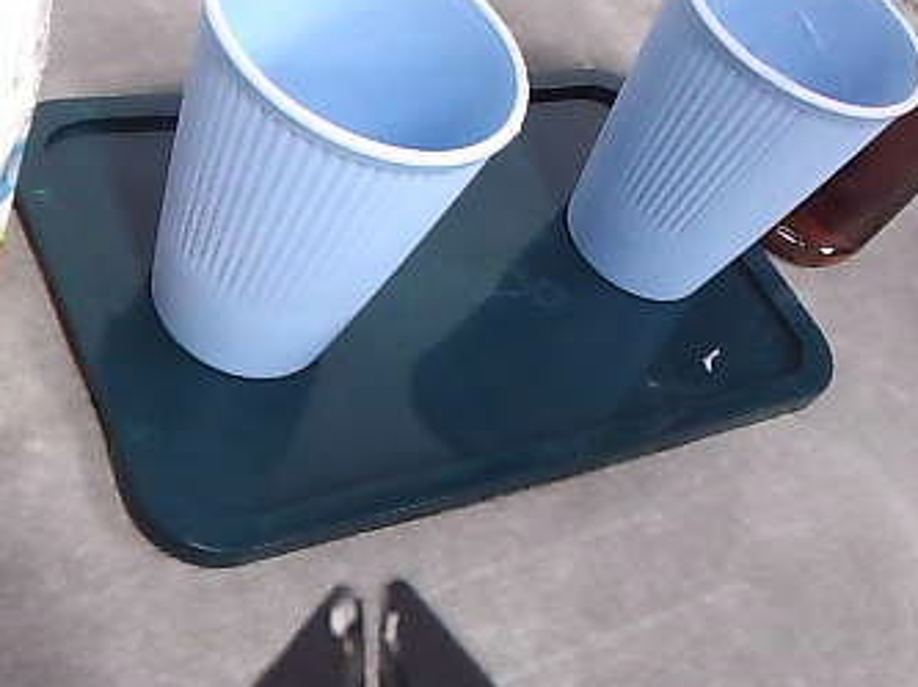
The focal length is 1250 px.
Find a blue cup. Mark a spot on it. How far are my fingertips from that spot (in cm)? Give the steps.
Where the fingertips would meet: pixel (383, 622), depth ≈ 12.3 cm
Blue cup: pixel (357, 84), depth ≈ 35.2 cm
Ahead = object depth − fingertip depth = 35.2 − 12.3 = 22.9 cm
Right of the fingertips ≈ -0.6 cm
Down from the fingertips ≈ -9.6 cm
Total distance = √(ahead² + right² + down²) = √(22.9² + (-0.6)² + (-9.6)²) = 24.8 cm
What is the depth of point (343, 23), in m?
0.341
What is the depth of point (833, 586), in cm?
40.4
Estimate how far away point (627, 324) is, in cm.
43.8
